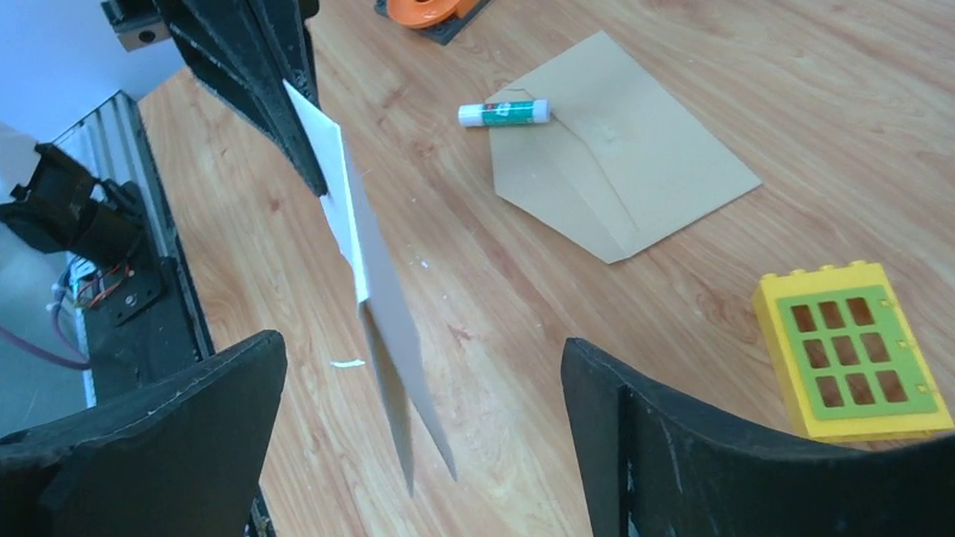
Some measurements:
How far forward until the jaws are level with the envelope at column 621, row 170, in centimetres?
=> 25.7 cm.
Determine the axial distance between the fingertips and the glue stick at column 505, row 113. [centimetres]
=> 33.3 cm.
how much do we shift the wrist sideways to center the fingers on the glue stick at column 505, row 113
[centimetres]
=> Right 6.2 cm.
